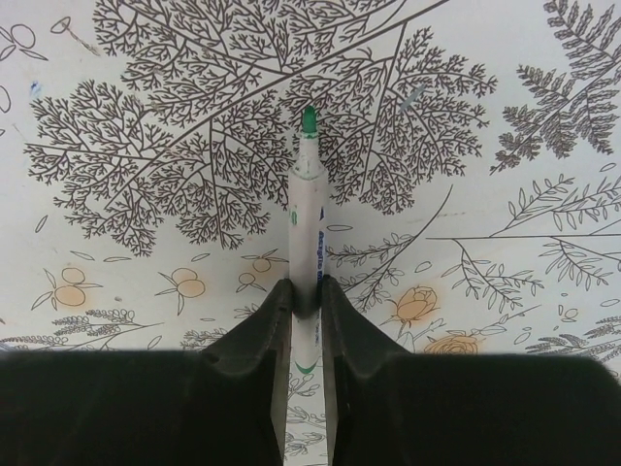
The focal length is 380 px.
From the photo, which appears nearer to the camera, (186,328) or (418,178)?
(418,178)

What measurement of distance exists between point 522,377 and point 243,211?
109mm

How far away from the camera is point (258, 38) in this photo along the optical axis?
0.338 ft

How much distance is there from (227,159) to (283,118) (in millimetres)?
22

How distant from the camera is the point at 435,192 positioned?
0.434 feet

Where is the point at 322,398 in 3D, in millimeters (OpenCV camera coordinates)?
(6, 82, 194)

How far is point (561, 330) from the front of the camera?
176mm

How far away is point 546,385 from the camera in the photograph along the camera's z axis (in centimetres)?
3.3

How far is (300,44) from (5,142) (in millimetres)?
94

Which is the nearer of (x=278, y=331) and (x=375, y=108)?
(x=278, y=331)

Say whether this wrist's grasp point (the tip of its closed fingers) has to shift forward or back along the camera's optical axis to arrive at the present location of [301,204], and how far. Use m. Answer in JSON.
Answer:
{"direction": "back", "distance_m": 0.027}

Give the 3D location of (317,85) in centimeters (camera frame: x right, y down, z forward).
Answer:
(0.2, -4.4, 11.1)

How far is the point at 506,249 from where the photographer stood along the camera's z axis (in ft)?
0.484

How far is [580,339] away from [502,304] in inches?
2.06

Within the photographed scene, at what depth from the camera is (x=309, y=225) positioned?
12.6cm

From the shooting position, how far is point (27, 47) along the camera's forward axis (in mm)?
101

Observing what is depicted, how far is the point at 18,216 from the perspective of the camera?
0.128m

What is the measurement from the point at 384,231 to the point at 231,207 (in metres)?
0.056

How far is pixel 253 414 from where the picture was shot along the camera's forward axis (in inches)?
2.12

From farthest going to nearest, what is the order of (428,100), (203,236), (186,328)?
(186,328), (203,236), (428,100)

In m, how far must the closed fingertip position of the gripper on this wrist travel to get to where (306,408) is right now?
0.085

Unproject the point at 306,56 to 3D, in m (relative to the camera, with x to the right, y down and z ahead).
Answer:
(-0.001, -0.051, 0.106)

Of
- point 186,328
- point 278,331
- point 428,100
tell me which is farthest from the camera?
point 186,328

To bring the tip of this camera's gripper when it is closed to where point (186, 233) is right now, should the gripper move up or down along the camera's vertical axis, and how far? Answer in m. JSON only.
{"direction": "up", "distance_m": 0.020}

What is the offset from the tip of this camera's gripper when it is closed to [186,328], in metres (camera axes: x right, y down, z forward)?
(-0.051, 0.020, 0.012)

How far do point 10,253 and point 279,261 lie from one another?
0.097 m
